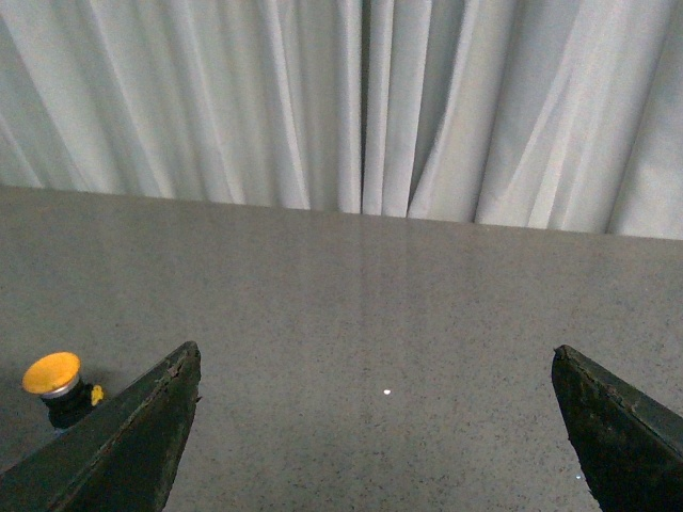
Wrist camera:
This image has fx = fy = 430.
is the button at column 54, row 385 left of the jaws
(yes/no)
Yes

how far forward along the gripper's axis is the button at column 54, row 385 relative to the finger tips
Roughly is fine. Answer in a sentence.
The forward distance from the fingertips along the gripper's pointing direction to the button at column 54, row 385 is 15cm.

